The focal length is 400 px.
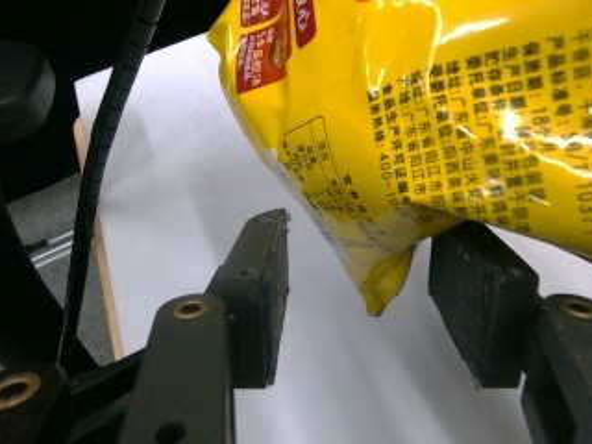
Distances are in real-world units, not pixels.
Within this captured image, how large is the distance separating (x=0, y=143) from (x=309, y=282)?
6.59 inches

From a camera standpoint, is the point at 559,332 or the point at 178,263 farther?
the point at 178,263

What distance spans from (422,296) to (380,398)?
45 mm

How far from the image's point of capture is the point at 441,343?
0.492 feet

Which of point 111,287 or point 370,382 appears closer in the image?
point 370,382

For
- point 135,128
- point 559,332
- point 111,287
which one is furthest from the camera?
point 135,128

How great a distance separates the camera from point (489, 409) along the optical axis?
0.433 feet

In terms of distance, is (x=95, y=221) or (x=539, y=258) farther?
(x=95, y=221)

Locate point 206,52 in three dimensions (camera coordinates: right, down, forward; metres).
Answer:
(-0.072, -0.138, 0.333)

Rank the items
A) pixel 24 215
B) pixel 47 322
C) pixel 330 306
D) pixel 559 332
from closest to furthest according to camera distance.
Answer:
pixel 559 332 → pixel 330 306 → pixel 47 322 → pixel 24 215

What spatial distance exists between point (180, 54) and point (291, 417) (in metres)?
0.300

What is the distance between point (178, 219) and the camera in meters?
0.221

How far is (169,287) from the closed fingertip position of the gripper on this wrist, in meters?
0.115

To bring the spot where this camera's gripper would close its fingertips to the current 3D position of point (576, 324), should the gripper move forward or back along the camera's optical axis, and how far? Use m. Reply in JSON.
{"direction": "back", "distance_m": 0.049}

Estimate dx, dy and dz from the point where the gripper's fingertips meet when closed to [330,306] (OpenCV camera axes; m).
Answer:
(-0.003, 0.029, 0.059)

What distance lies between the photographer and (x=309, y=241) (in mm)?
194

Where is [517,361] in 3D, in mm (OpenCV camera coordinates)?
(42, 27, 73)

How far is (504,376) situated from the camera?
0.075 metres

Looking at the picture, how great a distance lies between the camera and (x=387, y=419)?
0.138 meters

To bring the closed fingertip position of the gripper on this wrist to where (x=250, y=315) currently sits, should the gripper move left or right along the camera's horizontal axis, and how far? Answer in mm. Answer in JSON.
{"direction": "left", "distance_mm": 26}

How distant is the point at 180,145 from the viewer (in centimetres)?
26.3

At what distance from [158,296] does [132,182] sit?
0.088 metres

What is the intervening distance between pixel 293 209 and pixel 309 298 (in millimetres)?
53

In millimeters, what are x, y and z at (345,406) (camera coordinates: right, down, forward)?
(18, 67, 144)

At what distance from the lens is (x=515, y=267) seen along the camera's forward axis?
70mm

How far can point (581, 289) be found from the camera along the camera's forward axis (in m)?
0.150
